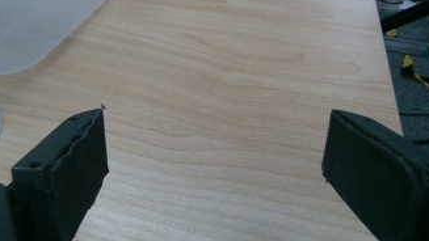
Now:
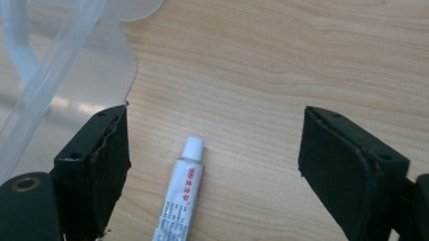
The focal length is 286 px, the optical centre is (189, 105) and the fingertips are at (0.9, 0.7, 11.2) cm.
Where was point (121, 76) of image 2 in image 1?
out of view
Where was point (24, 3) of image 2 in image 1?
out of view
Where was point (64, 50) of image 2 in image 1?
out of view
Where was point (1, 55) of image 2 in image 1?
out of view
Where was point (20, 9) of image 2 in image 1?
out of view
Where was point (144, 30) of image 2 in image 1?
[23, 89]
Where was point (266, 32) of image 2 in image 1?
[171, 89]
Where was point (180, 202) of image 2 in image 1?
out of view
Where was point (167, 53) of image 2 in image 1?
[44, 114]
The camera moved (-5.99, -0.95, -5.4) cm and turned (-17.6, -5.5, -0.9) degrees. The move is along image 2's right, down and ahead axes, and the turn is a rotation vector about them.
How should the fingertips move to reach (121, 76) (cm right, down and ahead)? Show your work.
In image 1: out of view, so can't triangulate
Depth by eye ≈ 24.5 cm
Right of the camera = (x − centre x) × depth / focal length = (121 − 189) × 24.5 / 286 = -5.8 cm
Down from the camera = (y − centre y) × depth / focal length = (76 − 105) × 24.5 / 286 = -2.5 cm
From the fingertips = (right, down, depth) − fingertips = (-5.8, -2.5, 24.5) − (0.9, 0.7, 11.2) = (-6.7, -3.2, 13.3) cm
Would the fingertips close on that exact spot? no
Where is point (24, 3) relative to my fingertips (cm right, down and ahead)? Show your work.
In image 1: out of view, so can't triangulate
Depth by eye ≈ 12.9 cm
Right of the camera = (x − centre x) × depth / focal length = (24 − 189) × 12.9 / 286 = -7.4 cm
Down from the camera = (y − centre y) × depth / focal length = (3 − 105) × 12.9 / 286 = -4.6 cm
From the fingertips = (right, down, depth) − fingertips = (-7.4, -4.6, 12.9) − (0.9, 0.7, 11.2) = (-8.3, -5.3, 1.7) cm
Would the fingertips close on that exact spot? no
